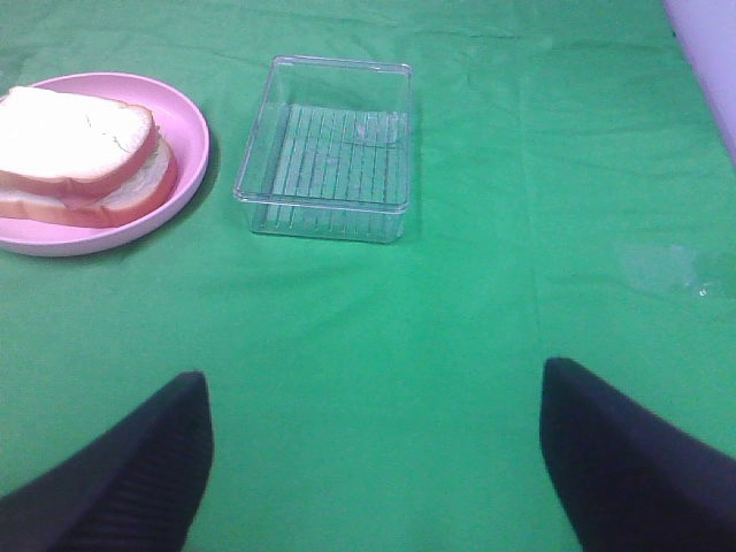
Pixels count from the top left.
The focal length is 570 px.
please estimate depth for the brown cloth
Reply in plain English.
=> I don't see the brown cloth anywhere in the frame.
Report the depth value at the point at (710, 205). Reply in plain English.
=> The point at (710, 205) sits 50.9 centimetres from the camera.
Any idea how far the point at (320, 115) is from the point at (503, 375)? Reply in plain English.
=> distance from the point at (320, 115) to the point at (503, 375) is roughly 31.0 centimetres
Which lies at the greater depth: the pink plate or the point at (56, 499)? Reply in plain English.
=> Of the pair the pink plate and the point at (56, 499), the one farther out is the pink plate.
